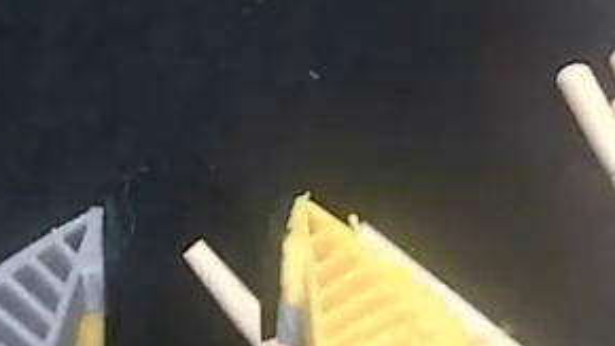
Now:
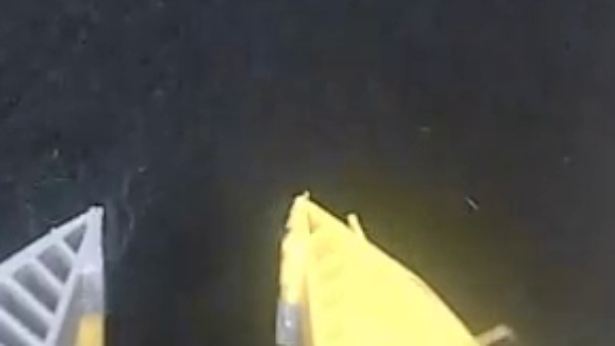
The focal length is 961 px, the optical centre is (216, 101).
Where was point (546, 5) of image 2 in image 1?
out of view
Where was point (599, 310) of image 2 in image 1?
[464, 157]
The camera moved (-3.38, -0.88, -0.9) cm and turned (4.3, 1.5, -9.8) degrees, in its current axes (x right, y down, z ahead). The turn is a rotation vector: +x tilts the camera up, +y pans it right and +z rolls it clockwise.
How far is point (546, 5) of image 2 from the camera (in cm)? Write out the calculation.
In image 1: out of view, so can't triangulate
Depth ≈ 17.7 cm
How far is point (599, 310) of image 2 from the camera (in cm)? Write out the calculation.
In image 1: (464, 157)
Lens distortion: small
Without the rotation = (464, 157) rotated by (-4.3, -1.5, 9.8) degrees = (420, 268)
Shift in x = 420 − 599 = -179 px
Pixels from centre = 420 − 216 = 204 px
Depth = (focal length × move right − pixels from centre × move ahead) ÷ shift = (961 × (-3.38) − 204 × (-0.9)) ÷ (-179) = (-3248.18 − (-183.6)) ÷ (-179) = -3064.58 ÷ (-179) = 17.1 cm
